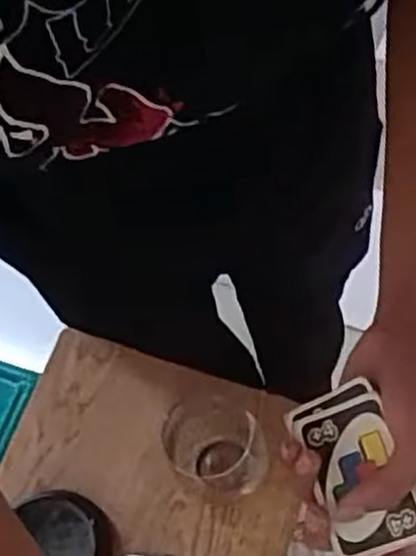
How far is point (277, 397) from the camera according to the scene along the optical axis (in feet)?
2.310

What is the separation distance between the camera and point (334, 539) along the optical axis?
42.7 centimetres

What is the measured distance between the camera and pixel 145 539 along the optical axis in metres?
0.676

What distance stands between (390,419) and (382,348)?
45 millimetres

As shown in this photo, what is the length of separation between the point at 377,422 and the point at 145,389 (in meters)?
0.331

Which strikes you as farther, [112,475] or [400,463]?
[112,475]

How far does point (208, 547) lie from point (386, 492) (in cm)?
28.9

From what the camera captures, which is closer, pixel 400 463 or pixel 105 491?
pixel 400 463

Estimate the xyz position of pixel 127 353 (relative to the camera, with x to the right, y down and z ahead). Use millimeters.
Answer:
(-75, 71, 744)

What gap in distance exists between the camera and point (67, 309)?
0.783 metres

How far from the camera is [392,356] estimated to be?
44.5 cm

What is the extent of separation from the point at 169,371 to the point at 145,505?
122 mm

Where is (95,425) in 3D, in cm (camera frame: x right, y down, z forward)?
(-10.2, 13.4, 72.4)

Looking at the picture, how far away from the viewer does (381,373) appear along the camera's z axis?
0.445 metres

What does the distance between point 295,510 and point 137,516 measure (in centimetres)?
13.9

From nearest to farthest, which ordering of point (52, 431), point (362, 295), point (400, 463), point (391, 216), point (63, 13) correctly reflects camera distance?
point (63, 13)
point (400, 463)
point (391, 216)
point (52, 431)
point (362, 295)

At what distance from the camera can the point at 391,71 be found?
0.466 meters

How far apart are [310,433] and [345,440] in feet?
0.068

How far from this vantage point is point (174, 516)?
68.2 cm

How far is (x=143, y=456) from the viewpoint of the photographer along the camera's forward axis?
0.705 metres

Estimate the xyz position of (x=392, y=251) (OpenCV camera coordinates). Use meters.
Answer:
(0.109, -0.016, 0.469)

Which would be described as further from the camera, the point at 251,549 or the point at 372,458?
the point at 251,549

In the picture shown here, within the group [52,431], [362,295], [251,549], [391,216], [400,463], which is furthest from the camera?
[362,295]
